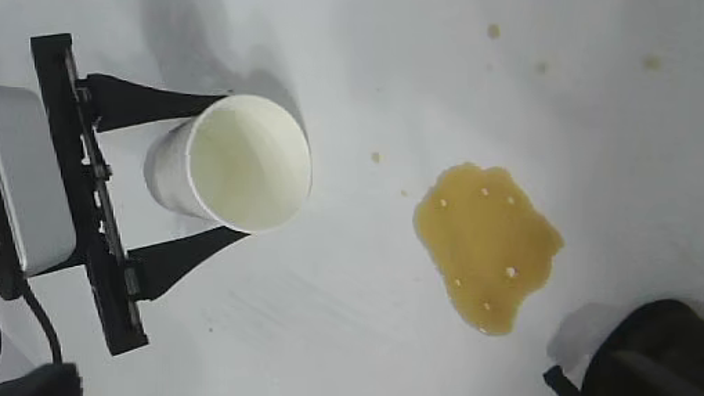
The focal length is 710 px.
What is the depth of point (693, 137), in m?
0.241
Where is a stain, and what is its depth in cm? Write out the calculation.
Location: (487, 240)
Edges: (435, 185), (527, 295)
Span in pixels = sqrt((527 - 435)^2 + (295 - 185)^2) = 143 px
Physical span ≈ 6.3 cm
Distance from the camera = focal length * physical span / span in pixels = 710 * 6.3 / 143 = 31.3 cm
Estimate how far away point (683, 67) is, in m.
0.241
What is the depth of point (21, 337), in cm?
71.8
